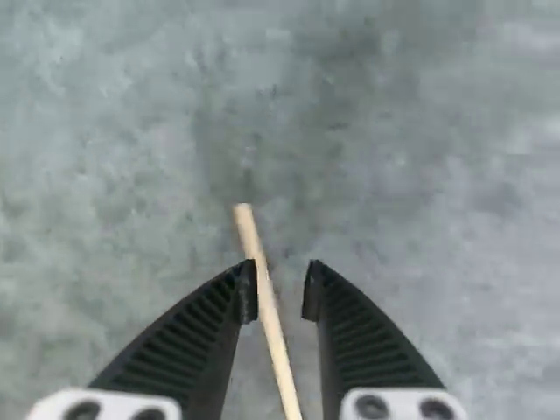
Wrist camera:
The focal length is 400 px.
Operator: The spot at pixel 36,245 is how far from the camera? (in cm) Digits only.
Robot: 13.2
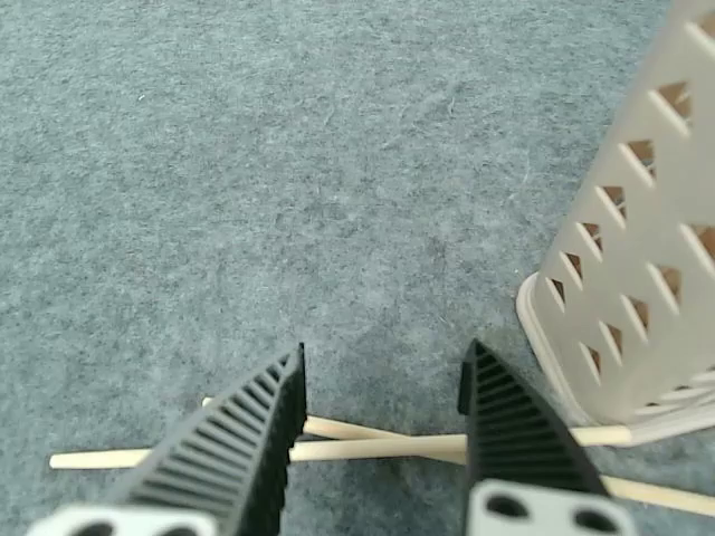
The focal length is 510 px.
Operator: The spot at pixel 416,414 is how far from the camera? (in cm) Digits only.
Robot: 17.7
